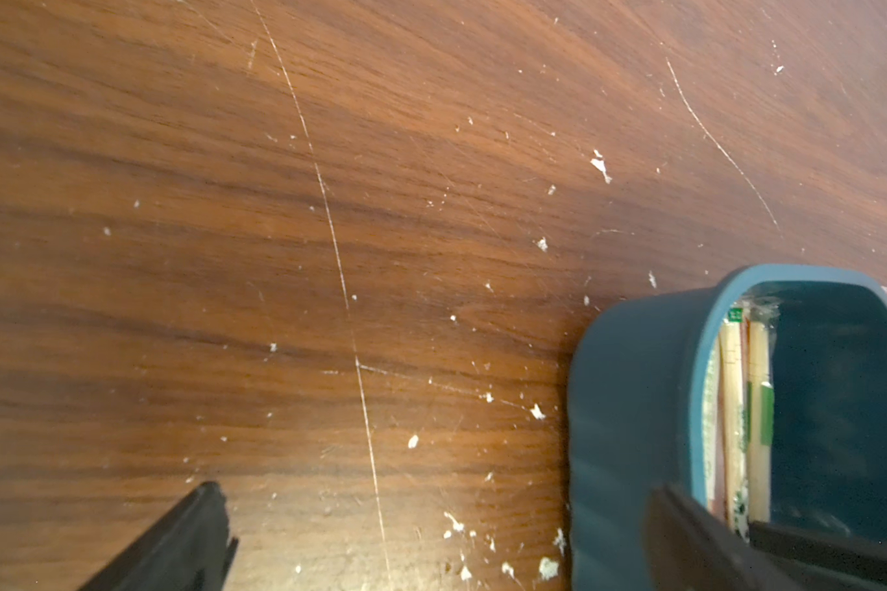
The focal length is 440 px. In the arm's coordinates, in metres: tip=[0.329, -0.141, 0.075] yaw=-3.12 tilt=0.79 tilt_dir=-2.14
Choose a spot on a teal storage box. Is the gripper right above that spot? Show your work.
Teal storage box: pixel (845, 451)
Going straight down, the gripper lands at: (348, 429)
Offset right in the picture ≈ 0.237 m
Offset up in the picture ≈ -0.028 m
Picture right, in the arm's axes = (cos(yaw), sin(yaw)) = (cos(-3.12), sin(-3.12)) = (-1.000, -0.022)
Picture up, in the arm's axes = (-sin(yaw), cos(yaw)) = (0.022, -1.000)
Move = offset right × picture right + offset up × picture up = 0.237 × (-1.000, -0.022) + (-0.028) × (0.022, -1.000) = (-0.238, 0.023) m
New position = tip + move = (0.329, -0.141) + (-0.238, 0.023) = (0.091, -0.118) m
Distance to move = √((-0.238)² + 0.023²) = 0.239 m
Lined up (within 0.02 m)? 0.239 ≥ 0.02, so no
